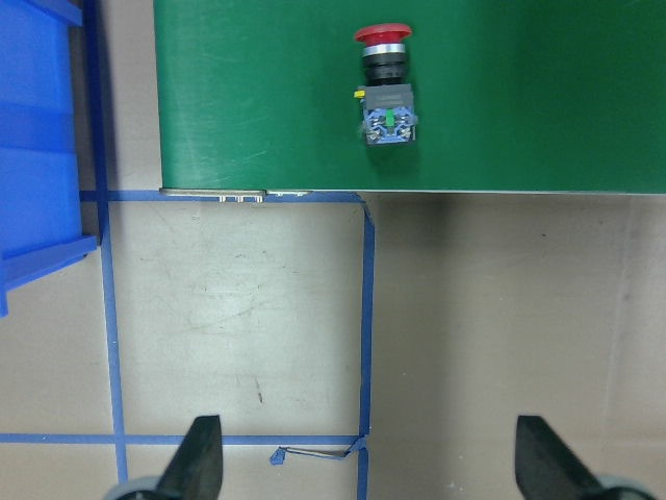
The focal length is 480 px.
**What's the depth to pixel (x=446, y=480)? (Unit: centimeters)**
48.8

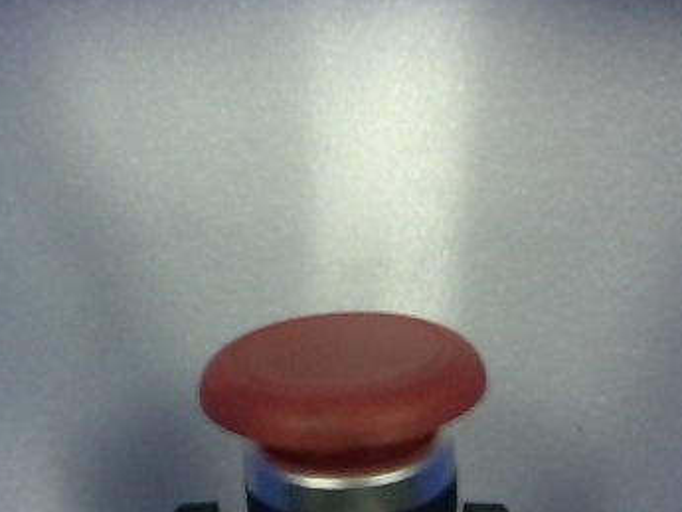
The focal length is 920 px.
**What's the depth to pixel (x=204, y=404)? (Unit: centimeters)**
13.7

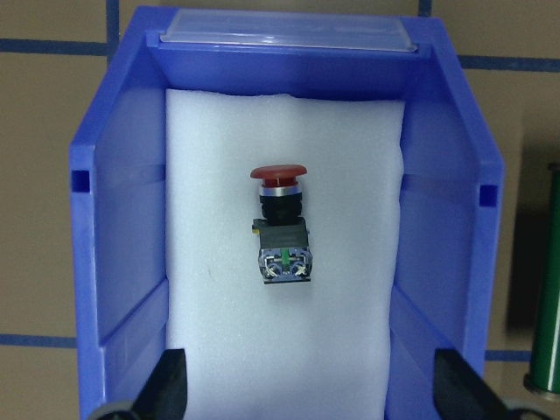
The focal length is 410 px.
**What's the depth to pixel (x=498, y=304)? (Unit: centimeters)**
34.1

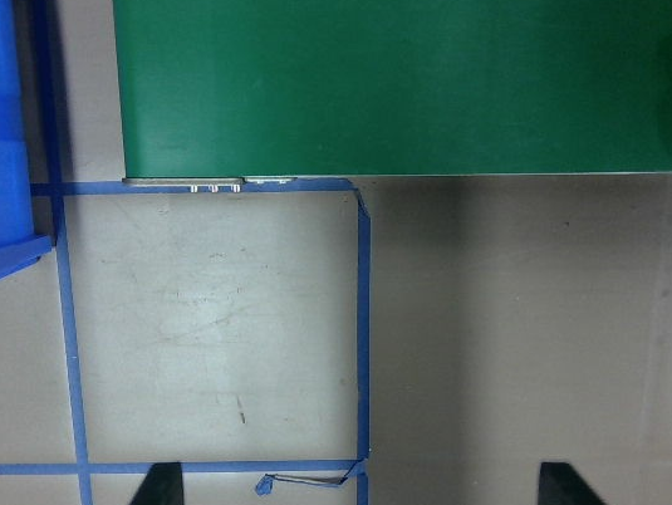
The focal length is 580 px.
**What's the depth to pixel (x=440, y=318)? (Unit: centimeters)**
47.8

